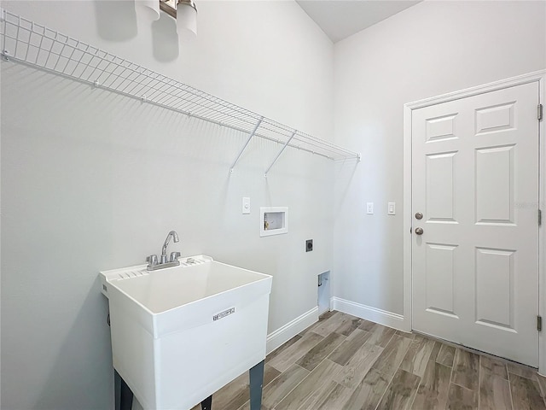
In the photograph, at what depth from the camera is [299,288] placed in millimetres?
2168

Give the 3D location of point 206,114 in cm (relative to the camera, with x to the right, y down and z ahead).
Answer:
(-41, -56, 146)

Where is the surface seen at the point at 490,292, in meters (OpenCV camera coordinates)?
(1.65, 0.66, 1.81)

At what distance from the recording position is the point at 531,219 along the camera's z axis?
1.66 metres

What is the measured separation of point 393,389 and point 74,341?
5.69ft

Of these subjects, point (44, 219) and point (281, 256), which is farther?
point (281, 256)

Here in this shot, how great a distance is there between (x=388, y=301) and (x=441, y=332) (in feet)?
1.44

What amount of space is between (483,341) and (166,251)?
7.84ft

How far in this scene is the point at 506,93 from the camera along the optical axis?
174cm

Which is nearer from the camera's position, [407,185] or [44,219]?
[44,219]

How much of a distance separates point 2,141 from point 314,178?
2.05 metres

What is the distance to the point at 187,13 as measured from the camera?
1.20 m

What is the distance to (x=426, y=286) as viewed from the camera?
208cm

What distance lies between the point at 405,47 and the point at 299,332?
2.77 m

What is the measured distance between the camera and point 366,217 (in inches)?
94.7

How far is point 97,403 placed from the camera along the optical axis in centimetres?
106

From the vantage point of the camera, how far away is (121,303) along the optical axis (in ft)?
2.82

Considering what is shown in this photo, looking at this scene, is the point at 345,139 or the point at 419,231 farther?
the point at 345,139

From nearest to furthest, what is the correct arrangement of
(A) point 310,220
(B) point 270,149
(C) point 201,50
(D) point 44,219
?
(D) point 44,219, (C) point 201,50, (B) point 270,149, (A) point 310,220

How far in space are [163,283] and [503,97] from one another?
257 centimetres

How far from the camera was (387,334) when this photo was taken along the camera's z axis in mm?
2105

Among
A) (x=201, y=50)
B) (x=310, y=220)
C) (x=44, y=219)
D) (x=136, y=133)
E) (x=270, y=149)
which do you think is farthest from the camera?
(x=310, y=220)

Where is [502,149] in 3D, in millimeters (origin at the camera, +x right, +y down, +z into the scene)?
(1696, -406, 1753)
